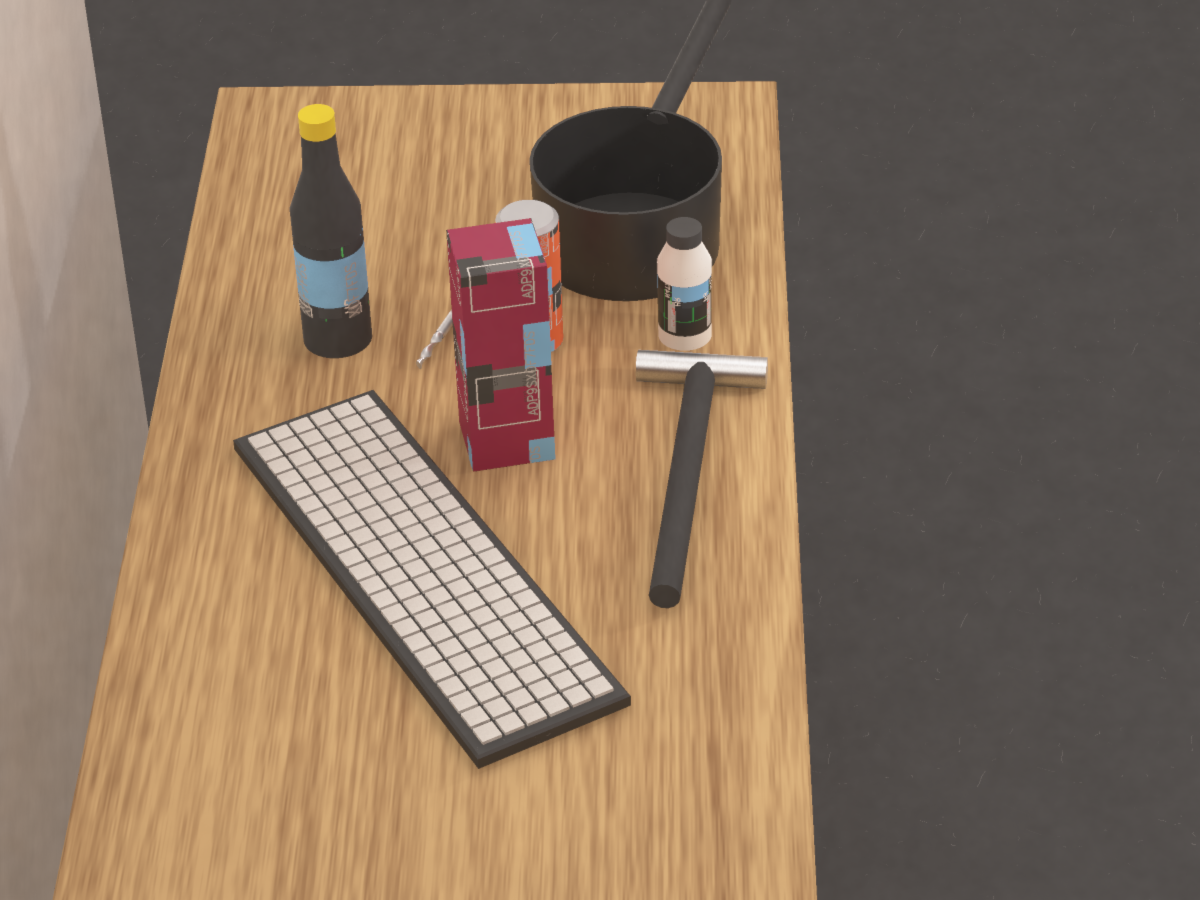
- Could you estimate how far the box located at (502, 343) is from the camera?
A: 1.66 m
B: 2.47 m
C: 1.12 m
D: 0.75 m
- B
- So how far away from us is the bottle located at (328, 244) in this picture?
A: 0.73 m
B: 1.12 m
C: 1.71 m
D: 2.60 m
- D
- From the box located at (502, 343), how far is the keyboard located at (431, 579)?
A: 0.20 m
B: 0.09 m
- A
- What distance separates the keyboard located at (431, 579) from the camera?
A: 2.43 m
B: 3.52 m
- A
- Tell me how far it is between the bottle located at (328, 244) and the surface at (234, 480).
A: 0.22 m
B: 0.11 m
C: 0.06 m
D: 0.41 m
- A
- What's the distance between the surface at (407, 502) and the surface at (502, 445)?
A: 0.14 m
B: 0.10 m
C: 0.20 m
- B
